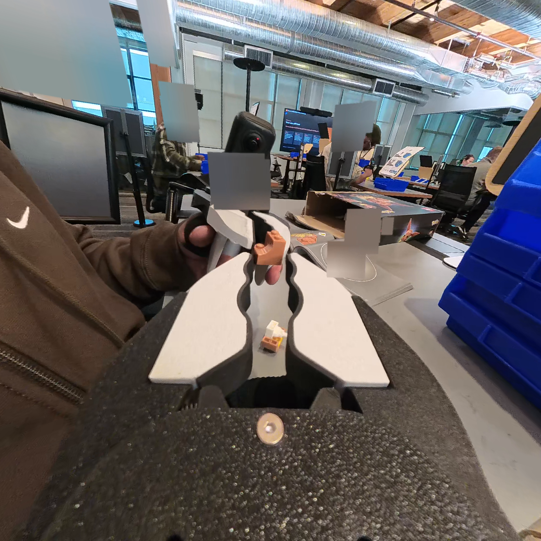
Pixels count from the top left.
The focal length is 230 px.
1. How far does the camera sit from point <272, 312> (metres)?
Around 0.287 m
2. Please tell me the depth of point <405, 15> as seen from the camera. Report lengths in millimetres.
Around 3854 mm
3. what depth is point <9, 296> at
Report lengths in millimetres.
Around 139 mm
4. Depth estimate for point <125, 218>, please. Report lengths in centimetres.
Around 286.9 cm
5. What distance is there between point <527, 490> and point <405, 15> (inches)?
Around 243.6 in
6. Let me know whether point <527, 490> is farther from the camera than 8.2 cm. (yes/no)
Yes
